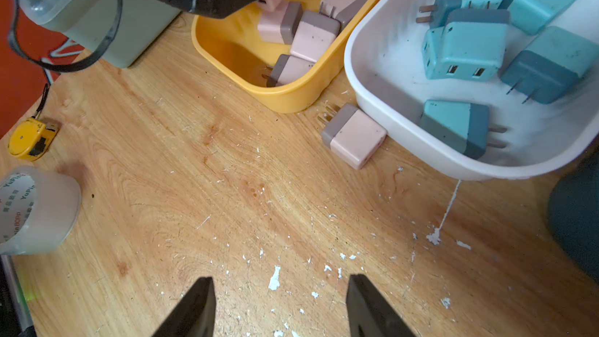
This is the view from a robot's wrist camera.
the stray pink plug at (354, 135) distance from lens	221 mm
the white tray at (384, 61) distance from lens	258 mm
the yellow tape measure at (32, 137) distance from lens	356 mm
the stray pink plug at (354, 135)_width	43 mm
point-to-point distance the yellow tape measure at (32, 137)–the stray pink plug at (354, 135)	449 mm
